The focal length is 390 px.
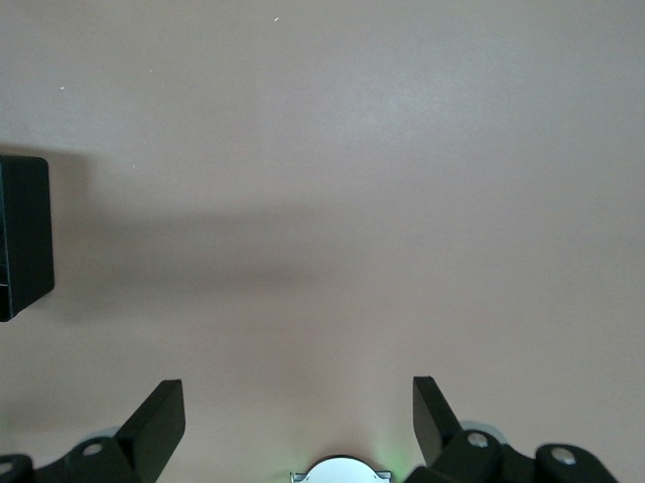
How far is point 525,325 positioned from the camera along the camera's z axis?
65.4 centimetres

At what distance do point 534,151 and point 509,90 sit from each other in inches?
3.92

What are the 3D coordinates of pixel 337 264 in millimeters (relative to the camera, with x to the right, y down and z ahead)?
(20, 34, 638)

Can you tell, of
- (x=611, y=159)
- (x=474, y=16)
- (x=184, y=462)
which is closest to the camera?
(x=474, y=16)

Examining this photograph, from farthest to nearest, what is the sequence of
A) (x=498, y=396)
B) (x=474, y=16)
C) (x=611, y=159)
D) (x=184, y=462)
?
1. (x=184, y=462)
2. (x=498, y=396)
3. (x=611, y=159)
4. (x=474, y=16)

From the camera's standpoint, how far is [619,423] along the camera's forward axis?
69.2 cm

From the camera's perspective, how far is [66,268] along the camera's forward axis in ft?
2.148

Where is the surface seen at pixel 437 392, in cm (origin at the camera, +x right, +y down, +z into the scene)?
(3.9, 5.2, 13.3)

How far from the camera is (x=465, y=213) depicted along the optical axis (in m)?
0.612

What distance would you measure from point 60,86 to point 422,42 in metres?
0.542

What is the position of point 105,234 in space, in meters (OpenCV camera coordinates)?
(-0.362, -0.013, 0.638)

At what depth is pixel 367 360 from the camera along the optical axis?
67.8cm

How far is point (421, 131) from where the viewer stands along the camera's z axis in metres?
0.584

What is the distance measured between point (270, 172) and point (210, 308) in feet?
0.835

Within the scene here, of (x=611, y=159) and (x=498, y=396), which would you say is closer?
(x=611, y=159)

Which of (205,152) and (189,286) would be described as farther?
(189,286)

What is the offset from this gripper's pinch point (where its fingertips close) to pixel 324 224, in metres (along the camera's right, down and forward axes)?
(0.009, -0.089, 0.460)

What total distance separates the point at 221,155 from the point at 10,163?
278 mm

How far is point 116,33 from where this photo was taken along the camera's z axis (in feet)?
1.851

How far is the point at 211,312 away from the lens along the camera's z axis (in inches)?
26.23

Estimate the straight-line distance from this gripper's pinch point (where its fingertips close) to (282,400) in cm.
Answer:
58.9

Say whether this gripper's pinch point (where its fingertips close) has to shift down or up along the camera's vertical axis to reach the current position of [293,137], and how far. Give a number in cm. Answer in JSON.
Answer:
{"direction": "up", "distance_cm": 22.1}

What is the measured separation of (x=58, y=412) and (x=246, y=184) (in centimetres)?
56.7

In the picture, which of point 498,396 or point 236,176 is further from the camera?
point 498,396

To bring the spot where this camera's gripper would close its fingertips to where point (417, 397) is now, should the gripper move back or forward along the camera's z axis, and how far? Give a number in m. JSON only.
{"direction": "back", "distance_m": 0.025}

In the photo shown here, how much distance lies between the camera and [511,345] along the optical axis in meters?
0.663

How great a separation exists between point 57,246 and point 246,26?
18.42 inches
